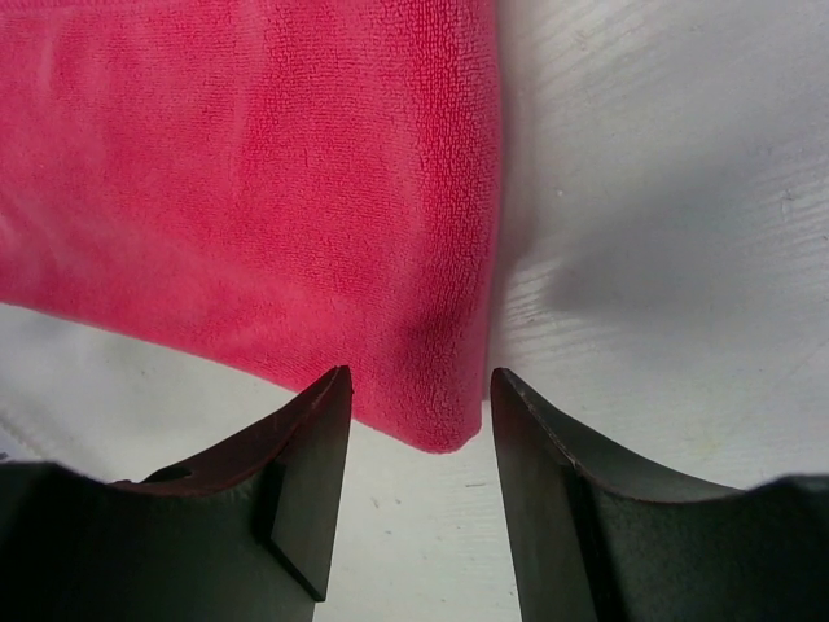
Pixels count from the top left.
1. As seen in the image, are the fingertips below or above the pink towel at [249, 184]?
In the image, the fingertips are below the pink towel at [249, 184].
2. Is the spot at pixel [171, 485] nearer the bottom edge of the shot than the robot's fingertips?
Yes.
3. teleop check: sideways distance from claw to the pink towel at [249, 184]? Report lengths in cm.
Close to 5.9 centimetres left.
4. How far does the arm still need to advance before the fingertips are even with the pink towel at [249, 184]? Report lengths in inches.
Approximately 2.6 inches.
